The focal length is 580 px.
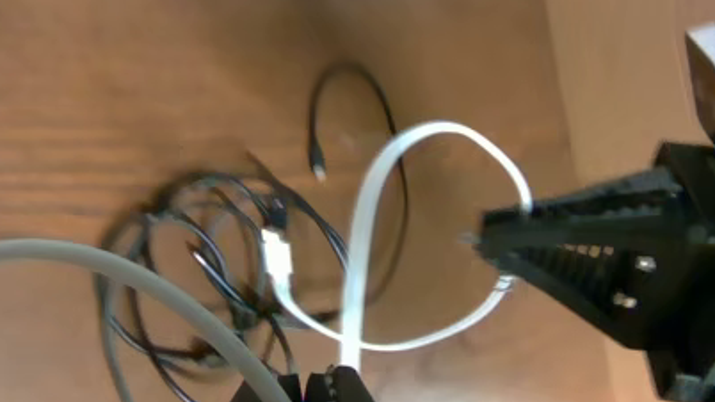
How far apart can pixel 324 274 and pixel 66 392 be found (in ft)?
0.77

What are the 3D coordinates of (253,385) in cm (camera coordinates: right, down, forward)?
(-1.5, 2.6, 8.1)

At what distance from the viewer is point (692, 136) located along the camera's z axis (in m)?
0.84

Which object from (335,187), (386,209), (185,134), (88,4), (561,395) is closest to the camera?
(88,4)

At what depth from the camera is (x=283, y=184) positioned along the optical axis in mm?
487

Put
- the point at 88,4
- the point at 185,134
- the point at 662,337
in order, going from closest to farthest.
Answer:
the point at 662,337, the point at 88,4, the point at 185,134

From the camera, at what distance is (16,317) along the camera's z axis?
320 mm

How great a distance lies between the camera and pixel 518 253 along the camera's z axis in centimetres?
25.3

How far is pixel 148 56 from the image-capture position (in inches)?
15.90

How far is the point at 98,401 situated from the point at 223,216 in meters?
0.16

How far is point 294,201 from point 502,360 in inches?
14.81

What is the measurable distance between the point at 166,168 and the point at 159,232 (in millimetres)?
46

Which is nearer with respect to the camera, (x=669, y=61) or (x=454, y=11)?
(x=454, y=11)

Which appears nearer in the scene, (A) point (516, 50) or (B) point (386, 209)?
(B) point (386, 209)

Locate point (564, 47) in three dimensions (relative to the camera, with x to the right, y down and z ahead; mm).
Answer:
(322, -242, 935)

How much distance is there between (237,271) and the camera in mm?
442

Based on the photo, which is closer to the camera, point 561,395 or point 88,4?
point 88,4

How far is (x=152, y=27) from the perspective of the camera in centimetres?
40.8

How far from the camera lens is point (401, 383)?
1.884 ft

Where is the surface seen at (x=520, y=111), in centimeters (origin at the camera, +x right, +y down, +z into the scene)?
(22.5, -12.6, 83.3)

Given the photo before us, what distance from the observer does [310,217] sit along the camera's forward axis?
0.51m

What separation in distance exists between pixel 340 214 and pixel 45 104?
0.27 m

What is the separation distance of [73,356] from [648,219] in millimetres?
320
